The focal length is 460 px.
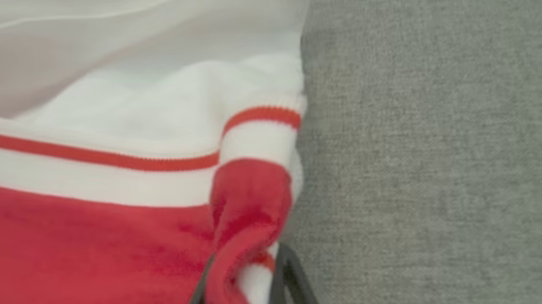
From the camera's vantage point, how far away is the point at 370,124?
0.487ft

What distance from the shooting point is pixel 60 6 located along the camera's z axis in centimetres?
13.9

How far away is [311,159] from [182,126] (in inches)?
1.62

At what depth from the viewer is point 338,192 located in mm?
131

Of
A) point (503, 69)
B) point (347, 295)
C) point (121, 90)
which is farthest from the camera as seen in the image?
point (503, 69)

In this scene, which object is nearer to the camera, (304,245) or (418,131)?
(304,245)

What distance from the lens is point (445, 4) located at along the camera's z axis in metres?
0.191

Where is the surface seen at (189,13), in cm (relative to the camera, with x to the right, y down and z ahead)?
(-2.5, -4.2, 14.5)

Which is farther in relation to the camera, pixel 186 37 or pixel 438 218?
pixel 186 37

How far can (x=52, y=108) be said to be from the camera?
5.33 inches

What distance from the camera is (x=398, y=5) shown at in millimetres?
194

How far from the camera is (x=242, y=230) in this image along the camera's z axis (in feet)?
0.307

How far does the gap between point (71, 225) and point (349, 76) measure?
0.103 m

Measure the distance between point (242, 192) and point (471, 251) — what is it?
0.198 feet

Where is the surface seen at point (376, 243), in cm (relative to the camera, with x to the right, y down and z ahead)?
(2.7, 2.4, 11.9)

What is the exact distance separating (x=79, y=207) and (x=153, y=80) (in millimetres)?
45

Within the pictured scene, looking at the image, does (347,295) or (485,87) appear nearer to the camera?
(347,295)

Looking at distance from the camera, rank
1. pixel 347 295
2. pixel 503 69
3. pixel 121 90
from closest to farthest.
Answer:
pixel 347 295
pixel 121 90
pixel 503 69

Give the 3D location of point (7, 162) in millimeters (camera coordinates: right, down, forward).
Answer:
(-73, 2, 122)

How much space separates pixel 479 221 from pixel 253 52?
0.262 ft

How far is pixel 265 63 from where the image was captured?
14.0 centimetres

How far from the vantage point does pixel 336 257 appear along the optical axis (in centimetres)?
11.8
